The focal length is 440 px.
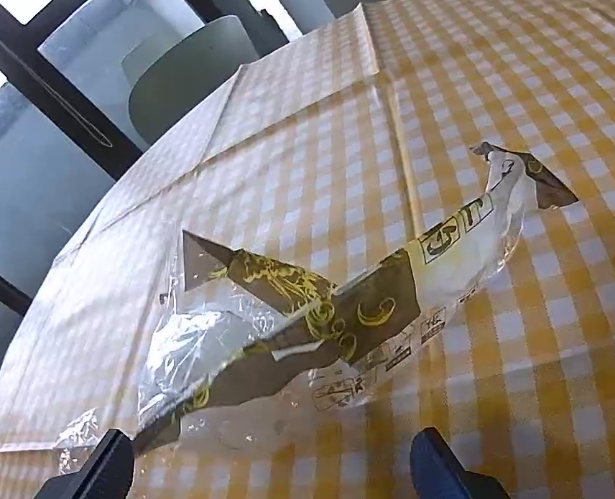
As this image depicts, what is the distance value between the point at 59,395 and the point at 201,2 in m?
2.066

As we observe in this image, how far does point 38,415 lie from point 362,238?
30.0 cm

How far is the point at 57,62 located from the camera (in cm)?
168.4

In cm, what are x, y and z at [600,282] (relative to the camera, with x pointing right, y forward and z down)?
(11.3, 14.4, 0.8)

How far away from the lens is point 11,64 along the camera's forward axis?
4.879 ft

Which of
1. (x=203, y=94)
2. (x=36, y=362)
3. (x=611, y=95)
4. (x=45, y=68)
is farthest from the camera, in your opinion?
(x=45, y=68)

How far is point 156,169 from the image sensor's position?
0.512 metres

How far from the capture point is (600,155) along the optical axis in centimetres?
18.2

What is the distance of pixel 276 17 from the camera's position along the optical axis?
6.518 feet

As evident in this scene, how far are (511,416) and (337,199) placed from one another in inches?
6.55

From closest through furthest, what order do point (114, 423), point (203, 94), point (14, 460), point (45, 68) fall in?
point (114, 423) < point (14, 460) < point (203, 94) < point (45, 68)

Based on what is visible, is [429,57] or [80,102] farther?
[80,102]

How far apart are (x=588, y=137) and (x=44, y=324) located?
1.652 feet

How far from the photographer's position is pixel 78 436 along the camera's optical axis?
25.2 centimetres

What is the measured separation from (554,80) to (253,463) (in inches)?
10.92

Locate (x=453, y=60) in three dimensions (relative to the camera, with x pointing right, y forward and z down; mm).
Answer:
(114, 312, -150)

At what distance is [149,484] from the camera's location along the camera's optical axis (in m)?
0.192

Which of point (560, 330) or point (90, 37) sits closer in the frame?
point (560, 330)

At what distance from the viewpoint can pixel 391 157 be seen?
0.874 feet

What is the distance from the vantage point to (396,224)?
0.737ft

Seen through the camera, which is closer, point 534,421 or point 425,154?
point 534,421

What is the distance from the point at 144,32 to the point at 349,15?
5.791 feet

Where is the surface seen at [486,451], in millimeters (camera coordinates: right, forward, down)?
(61, 127, 64)
